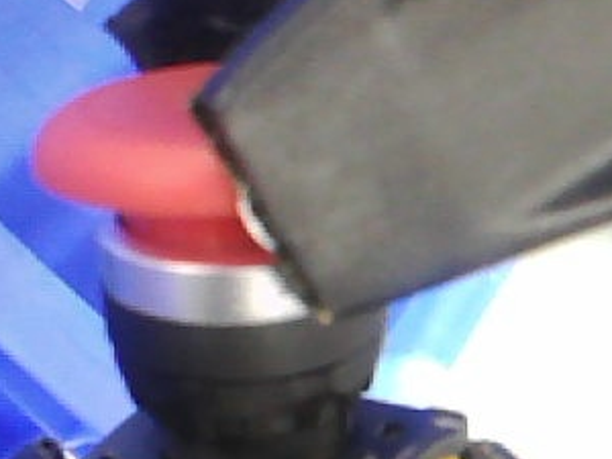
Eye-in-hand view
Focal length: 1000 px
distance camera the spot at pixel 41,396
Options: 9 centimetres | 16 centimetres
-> 16 centimetres
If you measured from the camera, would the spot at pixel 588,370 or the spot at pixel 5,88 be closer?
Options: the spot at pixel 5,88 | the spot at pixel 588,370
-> the spot at pixel 5,88
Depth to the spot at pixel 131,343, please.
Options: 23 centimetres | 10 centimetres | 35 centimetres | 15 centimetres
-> 10 centimetres
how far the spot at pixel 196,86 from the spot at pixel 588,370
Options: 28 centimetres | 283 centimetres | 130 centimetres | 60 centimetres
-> 130 centimetres
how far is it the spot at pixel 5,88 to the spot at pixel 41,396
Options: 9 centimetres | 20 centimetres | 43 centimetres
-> 20 centimetres
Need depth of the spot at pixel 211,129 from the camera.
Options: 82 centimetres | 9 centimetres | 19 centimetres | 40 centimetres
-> 9 centimetres
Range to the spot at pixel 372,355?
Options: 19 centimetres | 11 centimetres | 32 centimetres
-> 11 centimetres
